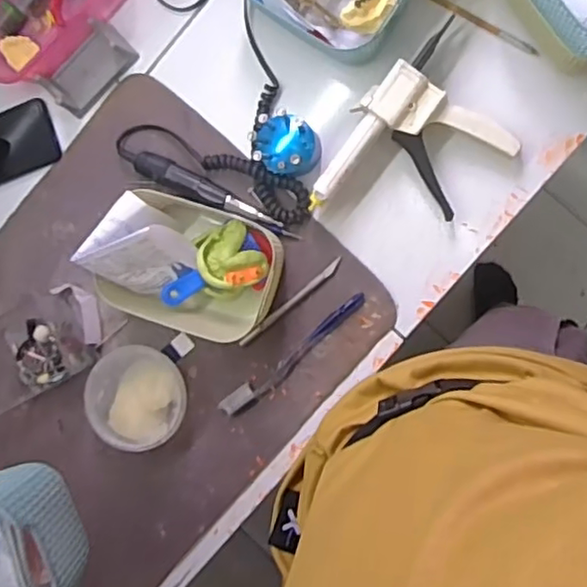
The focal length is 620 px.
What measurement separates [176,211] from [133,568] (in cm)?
38.4

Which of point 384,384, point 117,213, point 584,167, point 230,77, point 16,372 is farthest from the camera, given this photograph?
point 584,167

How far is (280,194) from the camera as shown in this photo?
653 mm

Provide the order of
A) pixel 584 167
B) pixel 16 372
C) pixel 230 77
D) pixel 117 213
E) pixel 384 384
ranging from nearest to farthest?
1. pixel 384 384
2. pixel 117 213
3. pixel 230 77
4. pixel 16 372
5. pixel 584 167

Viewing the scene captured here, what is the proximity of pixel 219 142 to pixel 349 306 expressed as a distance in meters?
0.222

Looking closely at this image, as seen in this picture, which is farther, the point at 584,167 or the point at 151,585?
the point at 584,167

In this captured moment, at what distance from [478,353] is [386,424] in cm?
9.8

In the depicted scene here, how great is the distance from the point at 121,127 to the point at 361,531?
0.517 meters

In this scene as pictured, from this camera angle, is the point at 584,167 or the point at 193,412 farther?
the point at 584,167

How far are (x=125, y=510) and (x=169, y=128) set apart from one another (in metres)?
0.416

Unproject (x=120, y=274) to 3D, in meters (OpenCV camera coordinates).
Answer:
(-0.162, -0.021, 0.613)

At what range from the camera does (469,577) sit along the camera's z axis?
0.249 metres

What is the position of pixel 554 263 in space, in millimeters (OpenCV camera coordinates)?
(573, -66, 1308)

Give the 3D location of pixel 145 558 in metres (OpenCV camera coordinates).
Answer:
(-0.154, 0.280, 0.711)

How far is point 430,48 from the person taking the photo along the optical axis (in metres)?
0.586

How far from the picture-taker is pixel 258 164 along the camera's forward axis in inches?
25.13

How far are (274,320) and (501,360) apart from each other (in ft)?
0.843

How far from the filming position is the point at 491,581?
0.797 feet

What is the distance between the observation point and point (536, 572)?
23.7cm

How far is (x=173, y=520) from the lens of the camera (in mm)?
709

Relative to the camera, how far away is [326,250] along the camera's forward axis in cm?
66.2

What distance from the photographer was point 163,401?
676mm

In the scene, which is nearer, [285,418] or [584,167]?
[285,418]
